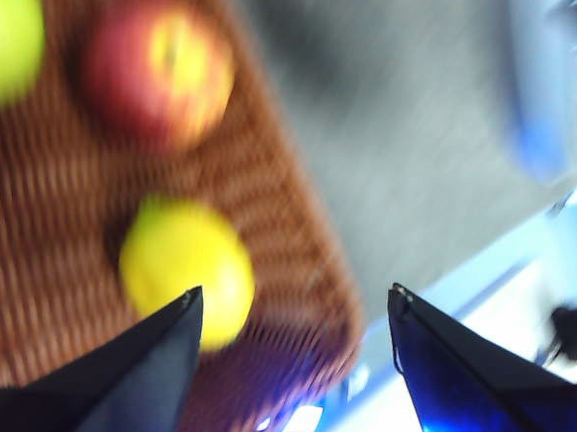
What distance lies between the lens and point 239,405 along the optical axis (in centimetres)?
22.2

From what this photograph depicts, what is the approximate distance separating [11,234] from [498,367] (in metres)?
0.224

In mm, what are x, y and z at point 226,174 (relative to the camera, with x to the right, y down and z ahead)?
(-39, -26, 280)

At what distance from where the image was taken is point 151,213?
236mm

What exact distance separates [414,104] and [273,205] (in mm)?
249

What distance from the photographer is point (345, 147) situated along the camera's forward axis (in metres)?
0.380

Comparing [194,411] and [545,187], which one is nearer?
[194,411]

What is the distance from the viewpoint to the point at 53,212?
233 mm

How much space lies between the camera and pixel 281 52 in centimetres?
36.5

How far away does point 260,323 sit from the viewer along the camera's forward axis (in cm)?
28.1

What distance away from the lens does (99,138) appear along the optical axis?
0.254 metres

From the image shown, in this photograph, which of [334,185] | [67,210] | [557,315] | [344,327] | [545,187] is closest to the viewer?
[67,210]

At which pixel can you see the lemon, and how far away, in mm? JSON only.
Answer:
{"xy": [186, 262], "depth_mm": 226}

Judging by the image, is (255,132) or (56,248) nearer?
(56,248)

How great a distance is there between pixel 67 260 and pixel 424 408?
0.207 metres

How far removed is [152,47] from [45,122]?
76 mm

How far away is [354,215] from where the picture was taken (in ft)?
1.206

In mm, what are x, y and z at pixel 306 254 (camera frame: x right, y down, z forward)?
(11, 23, 269)
